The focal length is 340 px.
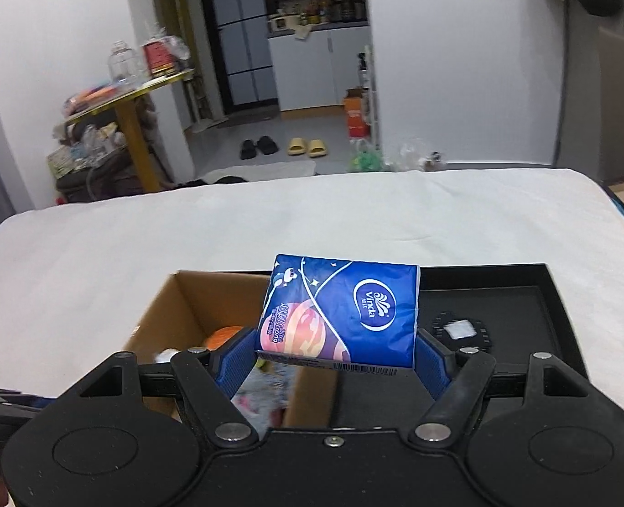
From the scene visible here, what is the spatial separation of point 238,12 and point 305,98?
1172 mm

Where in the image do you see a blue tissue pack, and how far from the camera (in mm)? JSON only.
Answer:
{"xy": [343, 314], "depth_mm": 126}

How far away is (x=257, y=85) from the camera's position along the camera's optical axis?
2.966 meters

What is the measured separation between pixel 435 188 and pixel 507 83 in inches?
43.46

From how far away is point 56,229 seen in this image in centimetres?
73.7

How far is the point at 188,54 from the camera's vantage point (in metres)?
0.960

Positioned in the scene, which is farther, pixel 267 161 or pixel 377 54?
pixel 267 161

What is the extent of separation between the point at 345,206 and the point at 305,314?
458 mm

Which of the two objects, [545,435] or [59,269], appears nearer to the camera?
[545,435]

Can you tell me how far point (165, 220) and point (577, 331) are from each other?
70.1 centimetres

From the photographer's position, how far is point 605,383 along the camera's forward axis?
0.719 ft

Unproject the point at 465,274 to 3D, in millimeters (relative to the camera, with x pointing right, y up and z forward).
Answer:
(168, -24, 349)

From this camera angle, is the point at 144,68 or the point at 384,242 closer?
the point at 384,242

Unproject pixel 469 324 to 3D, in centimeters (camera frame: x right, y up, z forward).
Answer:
(15.3, -7.0, 30.2)

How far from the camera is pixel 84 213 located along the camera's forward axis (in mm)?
778

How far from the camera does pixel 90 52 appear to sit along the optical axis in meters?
1.283

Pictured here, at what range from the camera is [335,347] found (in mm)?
121

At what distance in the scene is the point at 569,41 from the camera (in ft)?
3.142

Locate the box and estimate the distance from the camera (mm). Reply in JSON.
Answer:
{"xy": [179, 316], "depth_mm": 314}
